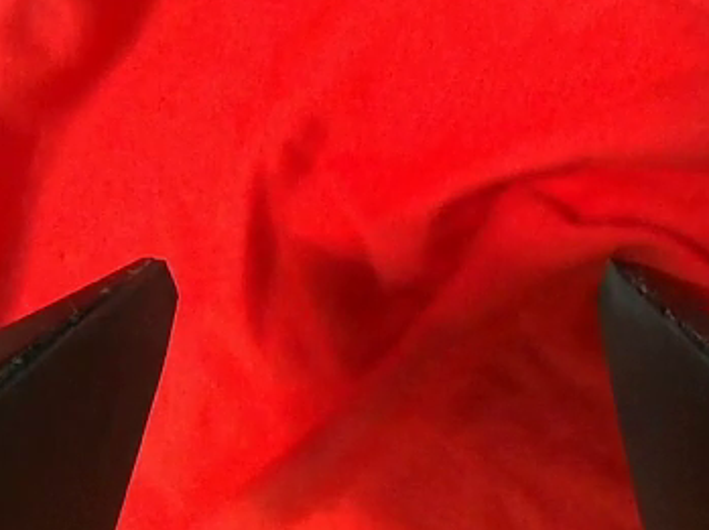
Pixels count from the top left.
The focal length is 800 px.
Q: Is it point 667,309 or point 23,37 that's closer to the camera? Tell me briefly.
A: The closer one is point 667,309.
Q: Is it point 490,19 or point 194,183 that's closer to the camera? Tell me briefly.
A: The closer one is point 490,19.
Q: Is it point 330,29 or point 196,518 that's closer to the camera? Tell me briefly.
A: The closer one is point 330,29.
